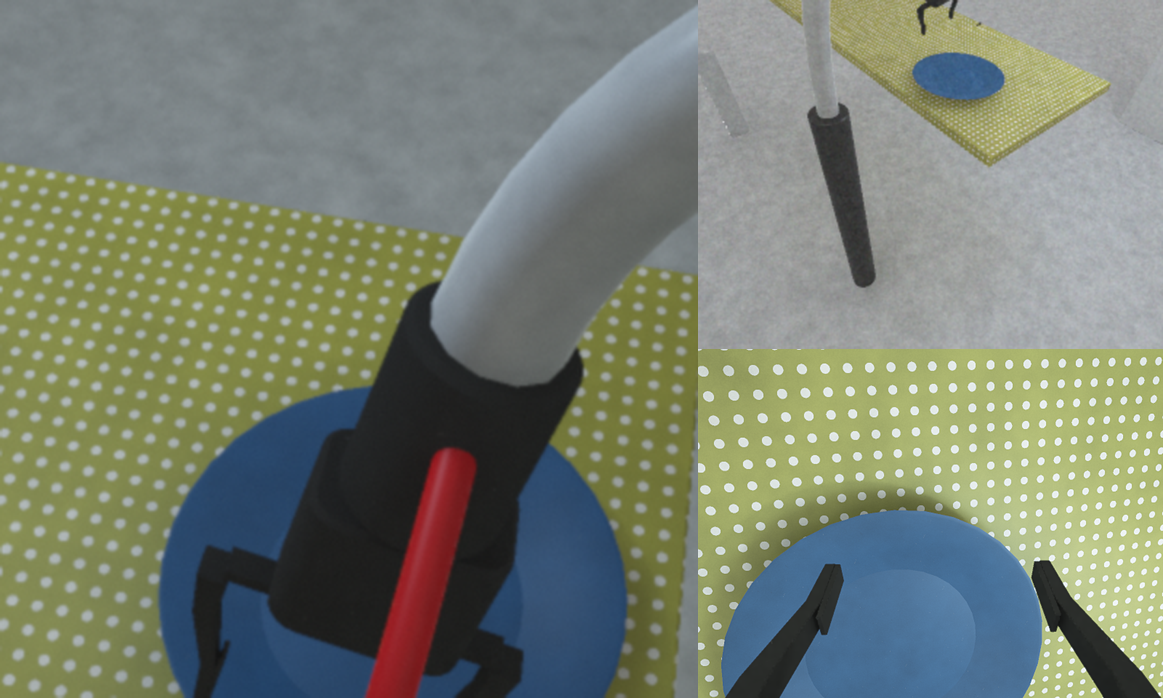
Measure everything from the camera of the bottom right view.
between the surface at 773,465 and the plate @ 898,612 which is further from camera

The plate @ 898,612.

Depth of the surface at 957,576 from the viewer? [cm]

27.4 centimeters.

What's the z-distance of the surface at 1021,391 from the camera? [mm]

252 millimeters.

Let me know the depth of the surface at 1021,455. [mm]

266 millimeters.

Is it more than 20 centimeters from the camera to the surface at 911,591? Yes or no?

Yes.

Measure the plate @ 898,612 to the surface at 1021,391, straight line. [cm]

19.4 centimeters.

